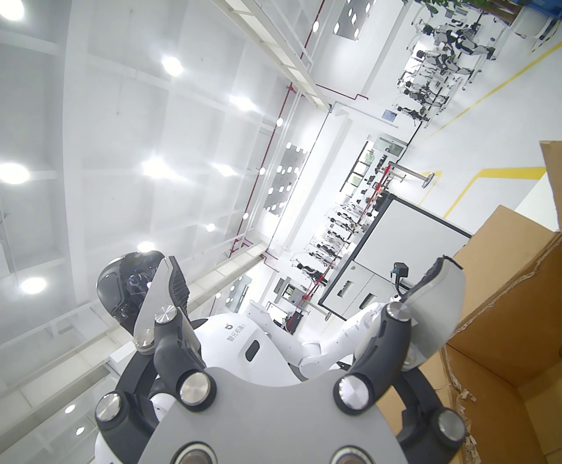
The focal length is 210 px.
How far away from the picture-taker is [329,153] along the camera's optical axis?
547.5 cm

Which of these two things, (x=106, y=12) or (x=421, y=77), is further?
(x=421, y=77)

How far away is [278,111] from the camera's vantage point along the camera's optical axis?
190.20 inches

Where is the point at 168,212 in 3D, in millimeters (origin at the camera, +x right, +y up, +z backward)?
(-2072, 91, -3584)

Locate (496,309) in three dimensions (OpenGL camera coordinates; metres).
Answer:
(0.270, -0.122, -0.272)

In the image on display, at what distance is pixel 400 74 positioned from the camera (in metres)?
4.45

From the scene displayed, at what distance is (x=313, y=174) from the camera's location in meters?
5.74

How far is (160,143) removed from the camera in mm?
2978

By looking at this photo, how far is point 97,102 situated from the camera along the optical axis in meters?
2.18

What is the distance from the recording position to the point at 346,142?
5.33 metres

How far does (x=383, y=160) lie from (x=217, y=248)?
14.558 feet

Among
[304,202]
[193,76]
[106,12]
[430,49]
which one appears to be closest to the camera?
[106,12]

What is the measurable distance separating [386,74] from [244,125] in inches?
125.12

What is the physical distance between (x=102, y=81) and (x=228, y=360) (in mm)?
3113

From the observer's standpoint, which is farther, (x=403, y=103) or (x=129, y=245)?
(x=403, y=103)

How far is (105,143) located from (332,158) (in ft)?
15.12

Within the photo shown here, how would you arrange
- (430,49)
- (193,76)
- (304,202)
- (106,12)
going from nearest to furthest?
(106,12), (193,76), (430,49), (304,202)

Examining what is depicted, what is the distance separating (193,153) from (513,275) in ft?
12.87

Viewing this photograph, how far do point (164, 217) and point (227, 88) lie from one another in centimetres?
239.9

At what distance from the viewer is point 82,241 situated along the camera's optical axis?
2618 millimetres

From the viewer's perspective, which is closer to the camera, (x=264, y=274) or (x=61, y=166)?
(x=61, y=166)

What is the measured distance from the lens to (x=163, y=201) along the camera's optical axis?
134.33 inches

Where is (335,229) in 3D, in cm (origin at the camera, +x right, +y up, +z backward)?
(122.2, -29.5, -574.4)
